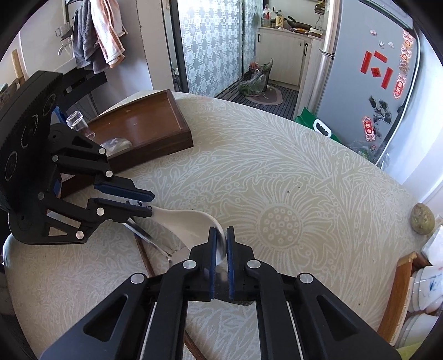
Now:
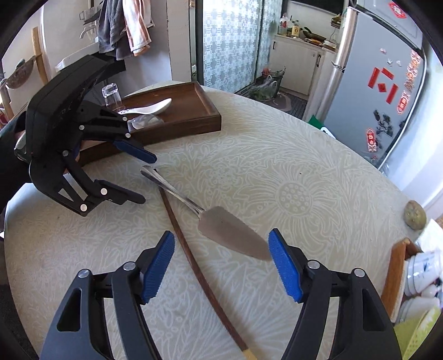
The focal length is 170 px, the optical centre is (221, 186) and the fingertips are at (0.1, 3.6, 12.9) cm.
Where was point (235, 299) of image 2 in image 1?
[211, 344]
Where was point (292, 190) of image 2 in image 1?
[278, 216]
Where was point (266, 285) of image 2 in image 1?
[245, 330]
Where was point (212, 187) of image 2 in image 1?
[181, 222]
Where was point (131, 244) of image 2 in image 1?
[107, 288]
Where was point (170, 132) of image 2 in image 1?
[137, 157]
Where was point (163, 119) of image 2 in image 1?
[131, 141]
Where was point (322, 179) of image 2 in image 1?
[315, 195]
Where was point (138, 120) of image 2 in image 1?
[109, 144]
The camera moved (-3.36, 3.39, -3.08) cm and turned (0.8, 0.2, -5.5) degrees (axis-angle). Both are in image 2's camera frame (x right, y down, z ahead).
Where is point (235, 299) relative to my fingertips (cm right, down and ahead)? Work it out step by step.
Same point in image 1: (211, 344)
Lens distortion: too large to triangulate
Depth ~ 12.6 cm
Right of the camera ~ 1.2 cm
Down from the camera ~ 9.9 cm
From the fingertips = (right, down, depth) - fingertips = (1.2, 9.9, 12.6) - (0.1, 3.6, 12.9) = (1.1, 6.3, -0.3) cm
Is that point where the fingertips would close? no
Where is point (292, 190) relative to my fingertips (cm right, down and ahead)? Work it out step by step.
Same point in image 1: (278, 216)
Lens distortion: small
Without the rotation = (278, 216) rotated by (-0.8, -0.2, 5.5) degrees = (274, 224)
Disparity in y = 224 - 190 = 34 px
Pixels from centre = 224 - 186 = 38 px
Depth = (focal length * move down - pixels from centre * move ahead) / disparity = (170 * 3.39 - 38 * (-3.08)) / 34 = (576.3 - (-117.04)) / 34 = 693.34 / 34 = 20.4 cm
Right of the camera ~ 9.1 cm
Down from the camera ~ 0.5 cm
From the fingertips = (right, down, depth) - fingertips = (9.1, 0.5, 20.4) - (0.1, 3.6, 12.9) = (9.0, -3.1, 7.5) cm
Is that point where the fingertips would close? no
